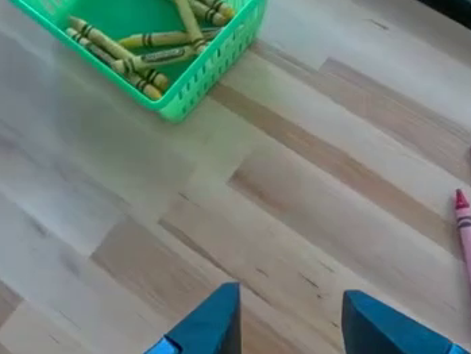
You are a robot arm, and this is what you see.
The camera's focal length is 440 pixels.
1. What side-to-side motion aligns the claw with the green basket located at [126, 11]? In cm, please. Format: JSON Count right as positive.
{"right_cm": -10.9}
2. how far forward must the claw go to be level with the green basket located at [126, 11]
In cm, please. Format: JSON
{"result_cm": 25.1}
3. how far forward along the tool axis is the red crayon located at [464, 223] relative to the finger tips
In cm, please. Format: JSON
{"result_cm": 15.6}
